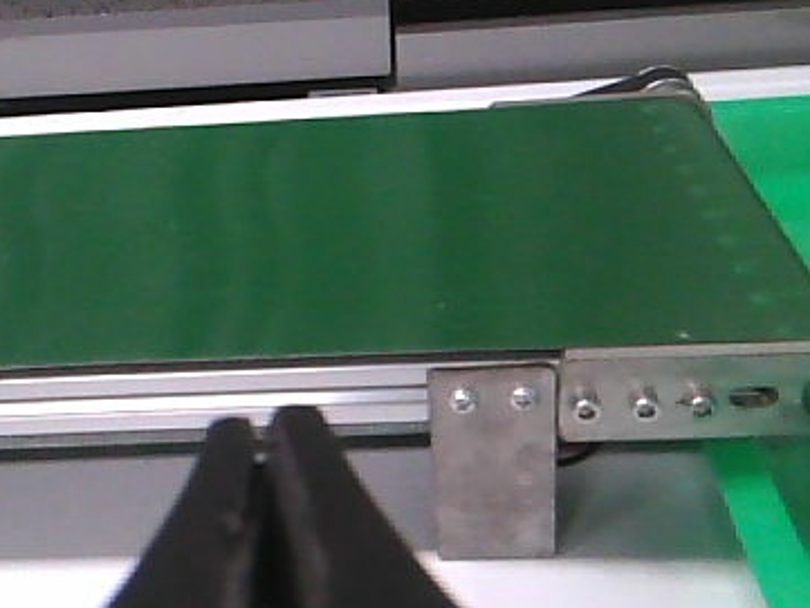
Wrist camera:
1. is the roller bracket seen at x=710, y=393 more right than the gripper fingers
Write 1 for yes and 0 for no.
1
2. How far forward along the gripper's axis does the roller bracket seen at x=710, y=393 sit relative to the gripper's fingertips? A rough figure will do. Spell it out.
fifteen centimetres
